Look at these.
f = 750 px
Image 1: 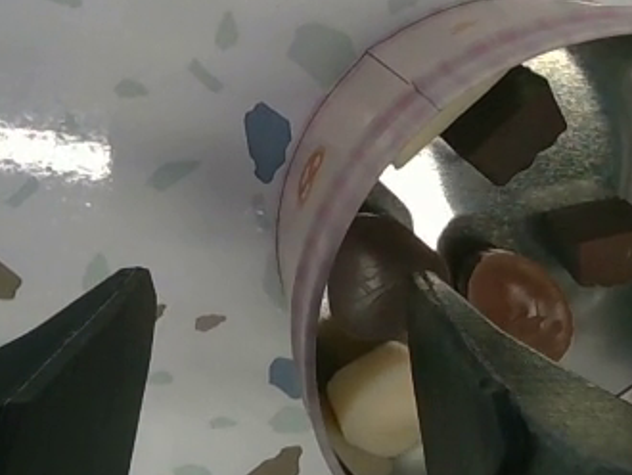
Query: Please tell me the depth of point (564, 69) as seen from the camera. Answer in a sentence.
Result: Relative to the camera, point (564, 69) sits at a depth of 20 centimetres.
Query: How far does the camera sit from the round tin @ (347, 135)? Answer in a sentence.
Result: Looking through the camera, the round tin @ (347, 135) is about 16 centimetres away.
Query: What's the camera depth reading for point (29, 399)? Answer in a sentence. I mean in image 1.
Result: The estimated depth of point (29, 399) from the camera is 9 centimetres.
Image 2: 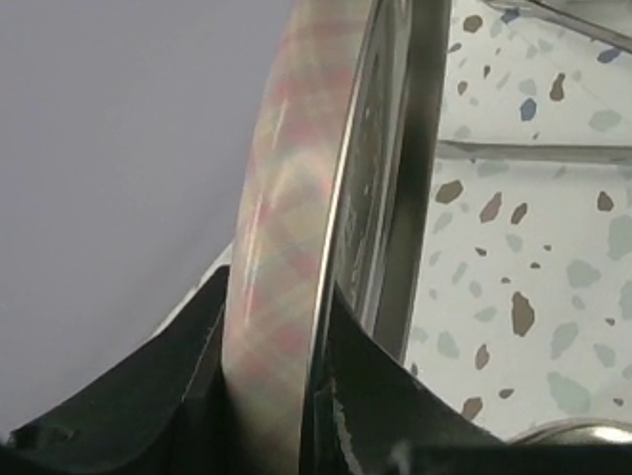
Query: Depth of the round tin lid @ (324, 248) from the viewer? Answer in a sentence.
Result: The camera sees the round tin lid @ (324, 248) at a depth of 9 centimetres.
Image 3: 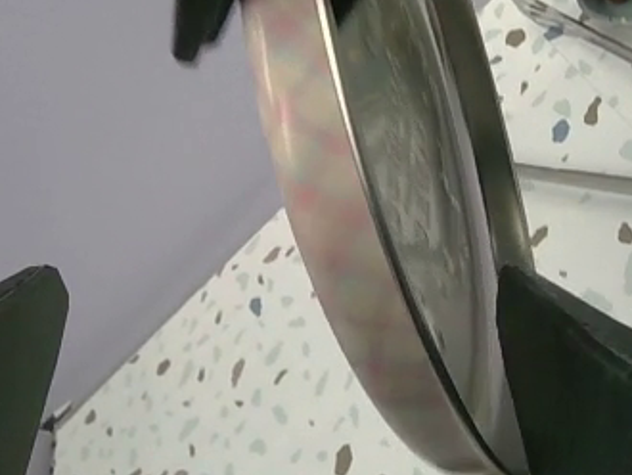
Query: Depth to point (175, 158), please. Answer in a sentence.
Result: Point (175, 158) is at a depth of 62 centimetres.
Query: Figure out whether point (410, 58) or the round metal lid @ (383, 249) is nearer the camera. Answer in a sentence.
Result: Of point (410, 58) and the round metal lid @ (383, 249), the one nearer the lens is the round metal lid @ (383, 249).
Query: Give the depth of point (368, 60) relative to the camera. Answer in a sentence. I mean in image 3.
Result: The photo places point (368, 60) at a depth of 15 centimetres.
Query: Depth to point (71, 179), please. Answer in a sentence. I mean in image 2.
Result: The depth at point (71, 179) is 60 centimetres.
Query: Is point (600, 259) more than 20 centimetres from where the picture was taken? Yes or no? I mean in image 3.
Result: Yes
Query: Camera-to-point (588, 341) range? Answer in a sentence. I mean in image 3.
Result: The photo places point (588, 341) at a depth of 10 centimetres.
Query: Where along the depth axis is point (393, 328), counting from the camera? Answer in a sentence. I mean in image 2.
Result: From the lens, point (393, 328) is about 23 centimetres away.
